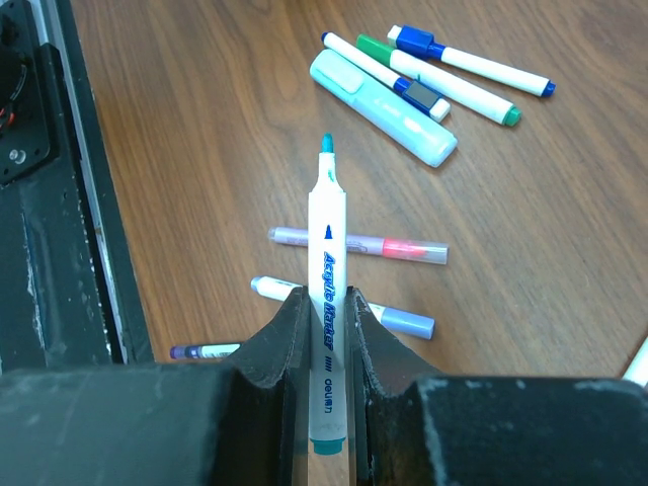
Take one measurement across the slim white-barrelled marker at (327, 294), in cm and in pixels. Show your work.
Actual size ≈ 1.2 cm
Opposite edges: (309, 294), (345, 294)
Size in pixels = 345 − 309 = 36 px
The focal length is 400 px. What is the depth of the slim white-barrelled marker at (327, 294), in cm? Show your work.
Distance = focal length × actual size ÷ size in pixels = 400 × 1.2 ÷ 36 = 13.3 cm
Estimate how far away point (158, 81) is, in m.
0.343
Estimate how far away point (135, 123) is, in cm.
34.4
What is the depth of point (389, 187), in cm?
26.2
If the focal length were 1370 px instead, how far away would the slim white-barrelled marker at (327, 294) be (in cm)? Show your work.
Distance = focal length × actual size ÷ size in pixels = 1370 × 1.2 ÷ 36 = 45.7 cm
